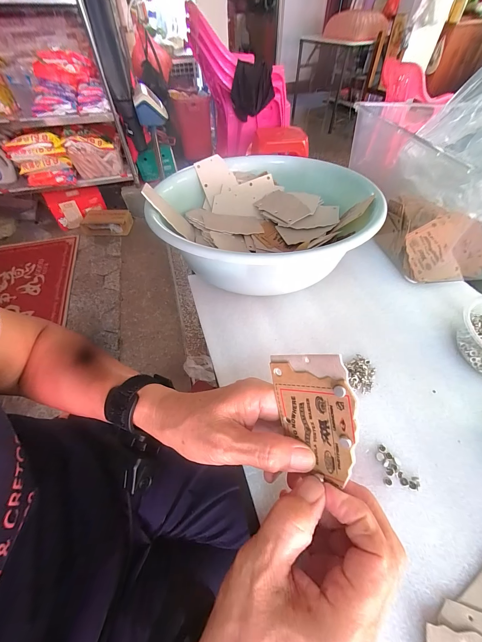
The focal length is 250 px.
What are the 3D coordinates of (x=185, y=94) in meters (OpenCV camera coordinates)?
(-0.379, -1.558, 1.738)

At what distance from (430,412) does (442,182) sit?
397mm

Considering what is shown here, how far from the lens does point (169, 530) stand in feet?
1.110

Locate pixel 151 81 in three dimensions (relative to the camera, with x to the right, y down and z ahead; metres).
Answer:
(-0.704, -1.879, 1.981)

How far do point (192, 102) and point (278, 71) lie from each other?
23.85 inches

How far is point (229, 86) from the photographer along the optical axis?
155.6 centimetres

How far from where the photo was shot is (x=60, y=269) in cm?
159.8

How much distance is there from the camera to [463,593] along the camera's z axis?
0.171 m

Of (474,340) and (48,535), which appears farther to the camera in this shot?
(474,340)

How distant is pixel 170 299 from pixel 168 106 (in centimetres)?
167.0

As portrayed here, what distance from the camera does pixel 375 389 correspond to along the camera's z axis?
0.867 ft

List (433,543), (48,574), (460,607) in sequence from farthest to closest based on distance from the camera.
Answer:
(48,574)
(433,543)
(460,607)

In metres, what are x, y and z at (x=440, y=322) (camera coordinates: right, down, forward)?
(0.250, 0.002, 0.317)

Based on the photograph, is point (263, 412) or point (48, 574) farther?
point (48, 574)

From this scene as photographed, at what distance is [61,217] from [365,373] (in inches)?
87.07

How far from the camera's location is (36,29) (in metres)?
1.611

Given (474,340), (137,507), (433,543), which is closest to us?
(433,543)

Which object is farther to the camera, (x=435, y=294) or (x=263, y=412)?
(x=435, y=294)

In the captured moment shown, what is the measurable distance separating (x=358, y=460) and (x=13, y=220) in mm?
2560

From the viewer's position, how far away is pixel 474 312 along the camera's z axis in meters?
0.298

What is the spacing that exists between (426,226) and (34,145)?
6.640ft

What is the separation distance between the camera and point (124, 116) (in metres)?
1.480

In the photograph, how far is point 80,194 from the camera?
1776 millimetres
